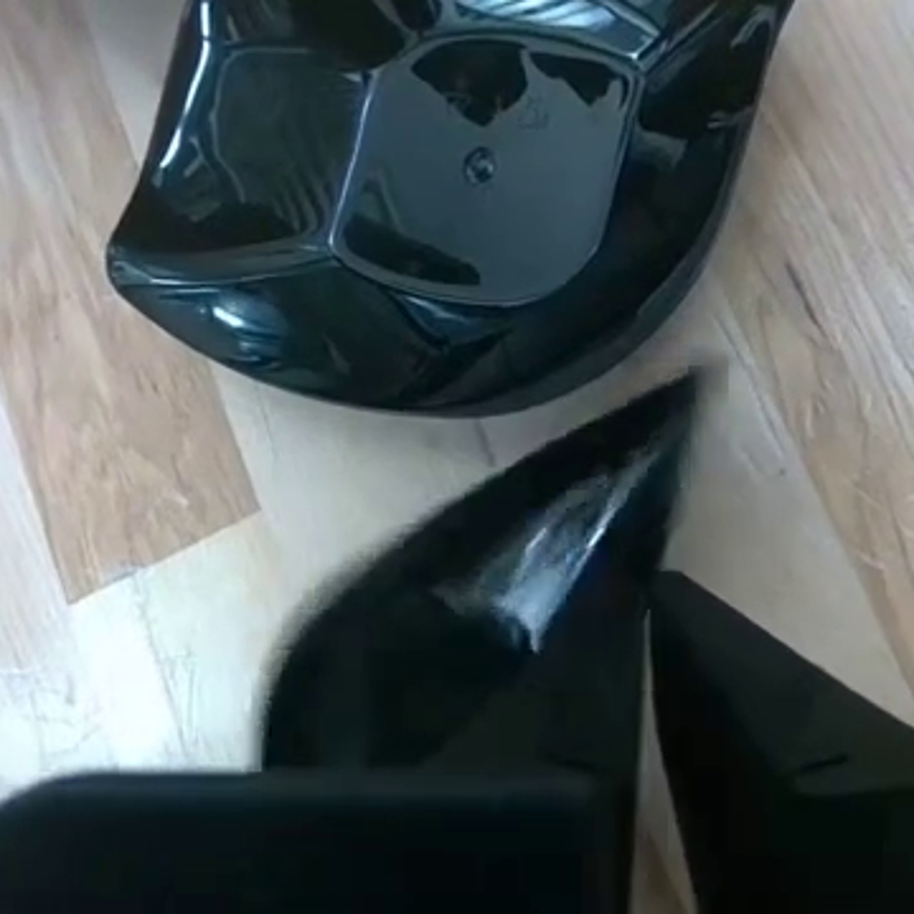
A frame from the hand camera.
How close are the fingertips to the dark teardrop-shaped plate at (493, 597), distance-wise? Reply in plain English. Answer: My estimate: 23 mm.
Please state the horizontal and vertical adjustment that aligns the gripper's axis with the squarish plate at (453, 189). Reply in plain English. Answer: Correction is 29 mm left and 50 mm up.
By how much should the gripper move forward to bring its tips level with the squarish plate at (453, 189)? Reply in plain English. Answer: Roughly 42 mm ahead of the tips.
